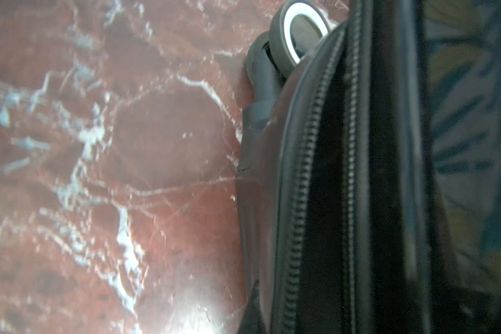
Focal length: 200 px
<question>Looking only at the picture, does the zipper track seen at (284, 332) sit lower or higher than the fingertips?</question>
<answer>lower</answer>
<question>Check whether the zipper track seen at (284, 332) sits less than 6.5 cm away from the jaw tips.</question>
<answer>yes</answer>
